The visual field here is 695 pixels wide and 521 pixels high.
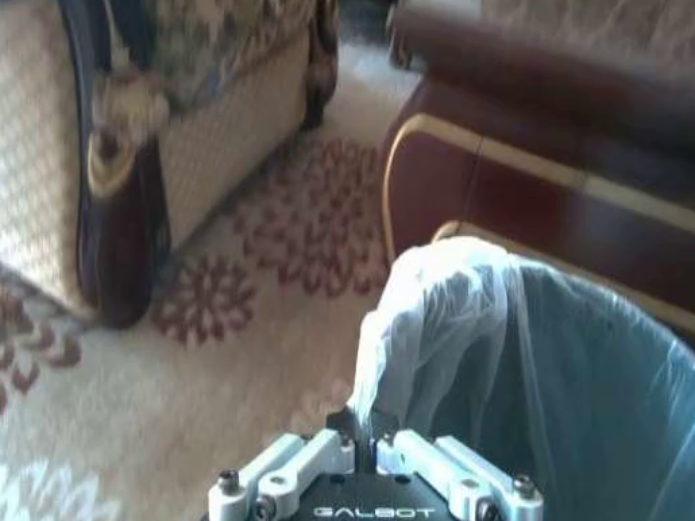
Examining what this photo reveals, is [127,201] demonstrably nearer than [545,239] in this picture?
No

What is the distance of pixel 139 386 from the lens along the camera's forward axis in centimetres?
69.5

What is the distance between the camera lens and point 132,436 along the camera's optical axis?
636 mm

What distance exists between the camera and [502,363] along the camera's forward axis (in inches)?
9.82

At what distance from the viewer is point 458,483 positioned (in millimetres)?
136

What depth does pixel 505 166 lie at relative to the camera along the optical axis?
54.7cm

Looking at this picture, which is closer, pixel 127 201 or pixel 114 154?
pixel 114 154

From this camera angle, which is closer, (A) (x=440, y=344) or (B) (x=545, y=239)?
(A) (x=440, y=344)

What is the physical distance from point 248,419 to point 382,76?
1295mm

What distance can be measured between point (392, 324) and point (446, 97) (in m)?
0.382

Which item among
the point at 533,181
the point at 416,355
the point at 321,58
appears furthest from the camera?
the point at 321,58

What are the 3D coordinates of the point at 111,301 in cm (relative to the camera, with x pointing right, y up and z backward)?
(-39.3, -5.1, -71.0)

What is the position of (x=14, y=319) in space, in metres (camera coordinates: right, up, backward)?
(-0.584, -0.077, -0.741)

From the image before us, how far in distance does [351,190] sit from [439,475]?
1.032 m

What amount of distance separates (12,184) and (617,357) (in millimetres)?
800

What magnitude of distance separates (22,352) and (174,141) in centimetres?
36.5

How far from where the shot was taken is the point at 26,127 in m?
0.612

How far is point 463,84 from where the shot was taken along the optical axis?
1.690 ft

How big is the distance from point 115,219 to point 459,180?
510mm

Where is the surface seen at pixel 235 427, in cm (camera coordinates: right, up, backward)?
(-17.6, -19.5, -67.2)

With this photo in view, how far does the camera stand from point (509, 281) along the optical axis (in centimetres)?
24.4

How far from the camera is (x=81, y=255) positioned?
667 mm

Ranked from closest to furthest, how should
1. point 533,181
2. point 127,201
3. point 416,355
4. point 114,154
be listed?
point 416,355 → point 533,181 → point 114,154 → point 127,201
